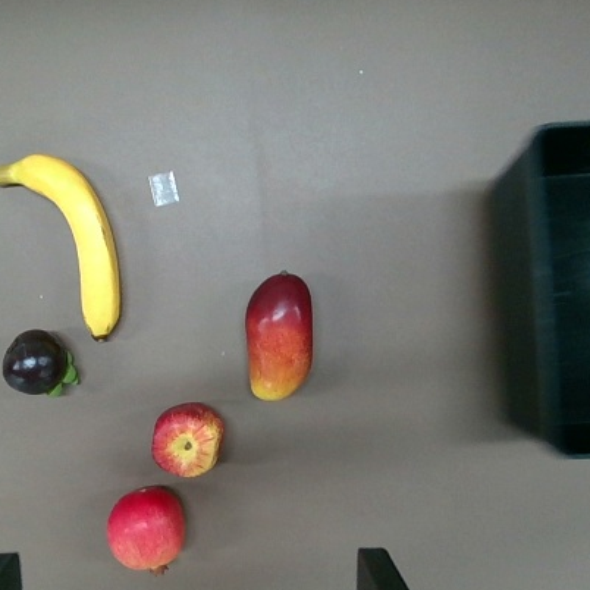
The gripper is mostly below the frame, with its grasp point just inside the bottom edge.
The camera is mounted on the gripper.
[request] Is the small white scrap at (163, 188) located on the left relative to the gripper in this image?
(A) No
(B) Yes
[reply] (B) Yes
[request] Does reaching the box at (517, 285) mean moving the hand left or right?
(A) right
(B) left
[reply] (A) right
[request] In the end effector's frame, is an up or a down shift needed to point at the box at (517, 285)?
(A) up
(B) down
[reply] (A) up
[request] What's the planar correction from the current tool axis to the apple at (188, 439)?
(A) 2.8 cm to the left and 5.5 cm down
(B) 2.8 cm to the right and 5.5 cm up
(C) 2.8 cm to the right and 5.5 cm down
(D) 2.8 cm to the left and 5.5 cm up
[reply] (A) 2.8 cm to the left and 5.5 cm down
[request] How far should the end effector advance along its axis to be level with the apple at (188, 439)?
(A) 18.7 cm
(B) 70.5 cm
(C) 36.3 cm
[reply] (C) 36.3 cm
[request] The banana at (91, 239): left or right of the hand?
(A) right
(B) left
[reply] (B) left
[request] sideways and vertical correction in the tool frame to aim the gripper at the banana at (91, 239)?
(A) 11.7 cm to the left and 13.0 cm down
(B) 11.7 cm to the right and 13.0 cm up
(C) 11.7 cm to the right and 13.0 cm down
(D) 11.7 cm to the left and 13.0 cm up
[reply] (D) 11.7 cm to the left and 13.0 cm up
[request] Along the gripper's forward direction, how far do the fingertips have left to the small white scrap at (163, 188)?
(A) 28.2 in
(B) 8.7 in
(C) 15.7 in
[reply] (C) 15.7 in
